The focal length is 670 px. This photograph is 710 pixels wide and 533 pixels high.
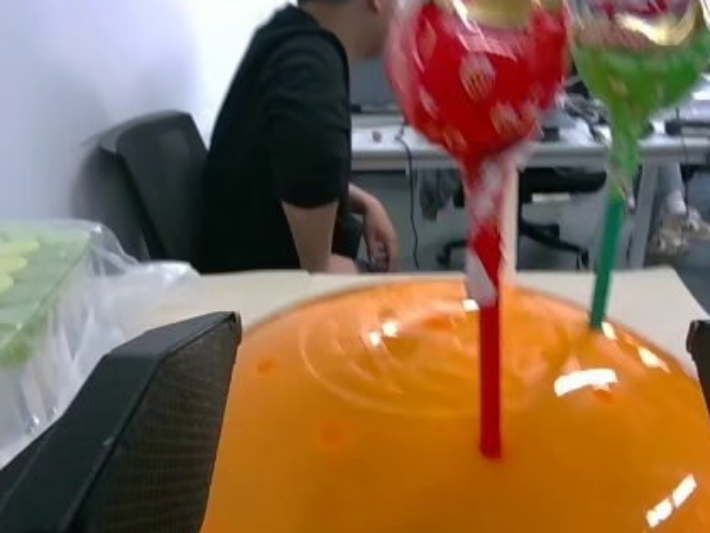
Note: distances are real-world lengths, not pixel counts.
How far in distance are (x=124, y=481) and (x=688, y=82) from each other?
14.5 cm

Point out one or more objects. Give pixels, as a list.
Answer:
- red lollipop (474, 51)

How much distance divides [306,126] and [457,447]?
899 mm

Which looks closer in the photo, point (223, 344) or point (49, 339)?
point (223, 344)

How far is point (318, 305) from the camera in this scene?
0.617 ft

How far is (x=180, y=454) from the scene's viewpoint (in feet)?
0.257

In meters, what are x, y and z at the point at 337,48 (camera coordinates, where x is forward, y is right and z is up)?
(1.074, -0.026, 0.343)

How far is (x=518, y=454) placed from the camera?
0.130 m

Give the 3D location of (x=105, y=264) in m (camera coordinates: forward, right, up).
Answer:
(0.543, -0.194, 0.001)

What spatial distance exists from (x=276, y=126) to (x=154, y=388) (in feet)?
3.166

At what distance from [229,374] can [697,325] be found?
73mm

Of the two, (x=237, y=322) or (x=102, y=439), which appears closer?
(x=102, y=439)

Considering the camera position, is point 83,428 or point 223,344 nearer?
point 83,428

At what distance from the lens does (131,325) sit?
526mm

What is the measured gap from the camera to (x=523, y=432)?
0.135 m

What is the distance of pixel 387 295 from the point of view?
188 millimetres

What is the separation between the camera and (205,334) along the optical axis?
90mm

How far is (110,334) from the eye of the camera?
510 mm
